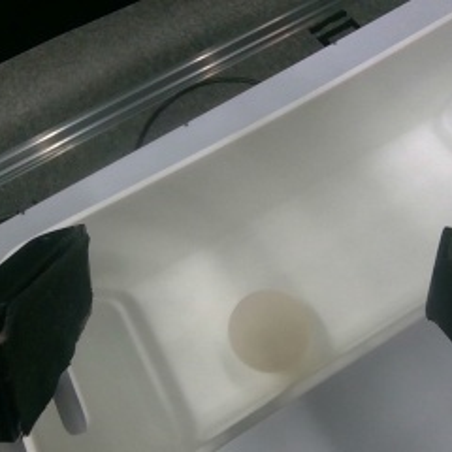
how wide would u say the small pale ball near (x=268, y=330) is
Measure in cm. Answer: About 4.5cm.
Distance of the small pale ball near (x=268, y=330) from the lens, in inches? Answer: About 9.0in.
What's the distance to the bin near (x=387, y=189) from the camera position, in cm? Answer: About 24.8cm.
